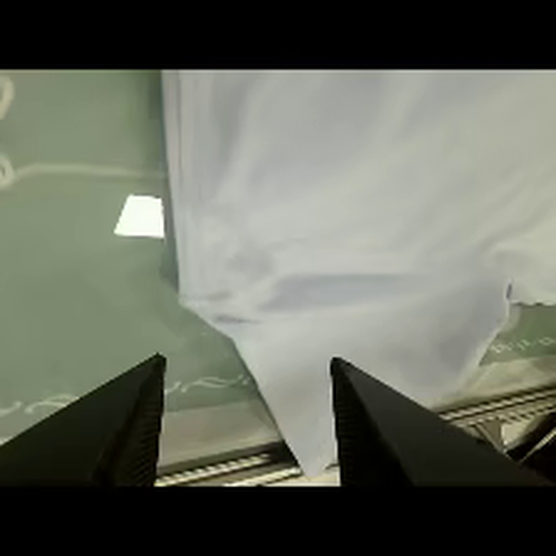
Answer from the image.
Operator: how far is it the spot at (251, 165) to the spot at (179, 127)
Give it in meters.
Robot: 0.033
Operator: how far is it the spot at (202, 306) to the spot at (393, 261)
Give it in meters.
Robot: 0.105
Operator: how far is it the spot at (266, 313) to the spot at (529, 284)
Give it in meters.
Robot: 0.214
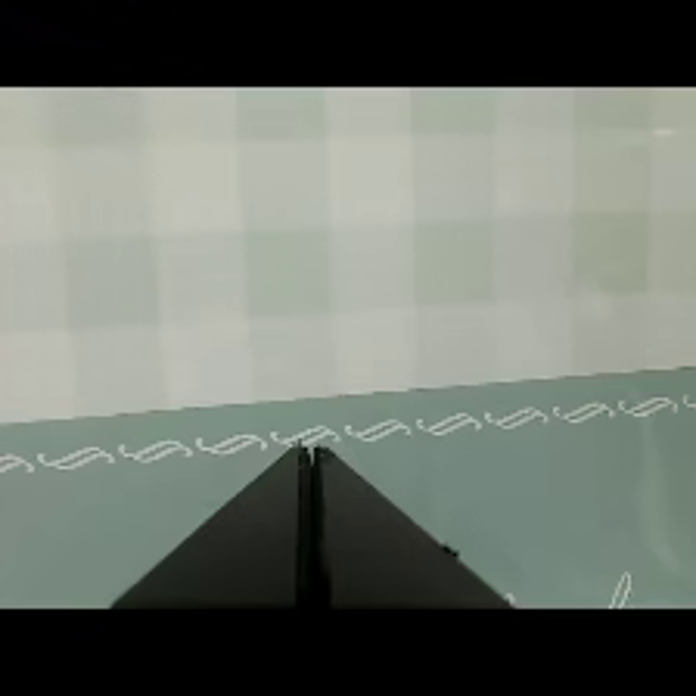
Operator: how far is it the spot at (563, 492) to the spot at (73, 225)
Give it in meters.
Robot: 0.266
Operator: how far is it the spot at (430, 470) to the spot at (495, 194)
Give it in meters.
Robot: 0.135
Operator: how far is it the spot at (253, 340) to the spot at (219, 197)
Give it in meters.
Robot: 0.065
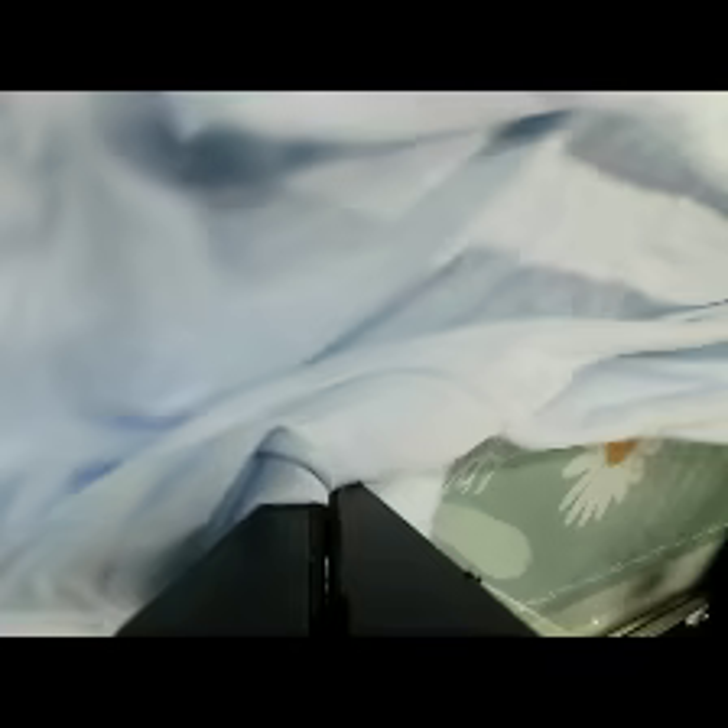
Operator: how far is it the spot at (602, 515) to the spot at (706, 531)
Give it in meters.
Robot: 0.222
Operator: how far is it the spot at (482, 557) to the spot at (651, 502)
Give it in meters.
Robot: 0.189
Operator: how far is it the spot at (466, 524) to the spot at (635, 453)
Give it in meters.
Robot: 0.154
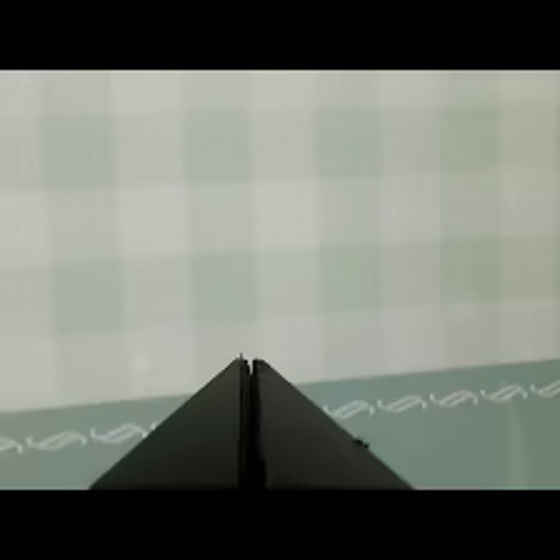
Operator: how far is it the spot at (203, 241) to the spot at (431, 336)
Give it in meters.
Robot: 0.154
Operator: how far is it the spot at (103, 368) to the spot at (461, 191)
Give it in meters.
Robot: 0.242
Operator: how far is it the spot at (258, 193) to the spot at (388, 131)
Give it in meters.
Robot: 0.089
